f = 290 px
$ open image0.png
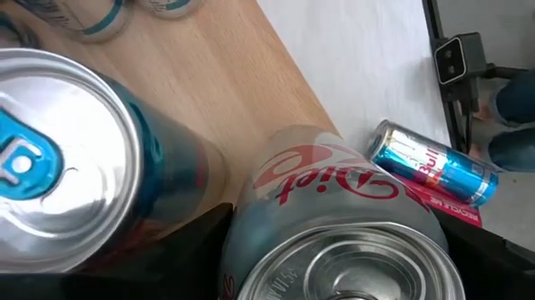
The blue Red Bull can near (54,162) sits 64 millimetres from the camera.
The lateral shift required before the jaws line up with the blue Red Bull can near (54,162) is 62 millimetres to the left.
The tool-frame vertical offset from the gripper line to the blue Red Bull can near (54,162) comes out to 34 millimetres up.
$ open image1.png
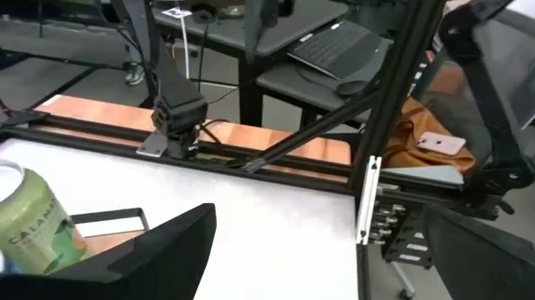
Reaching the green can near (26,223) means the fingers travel 182 millimetres to the left, 45 millimetres down and 65 millimetres forward.
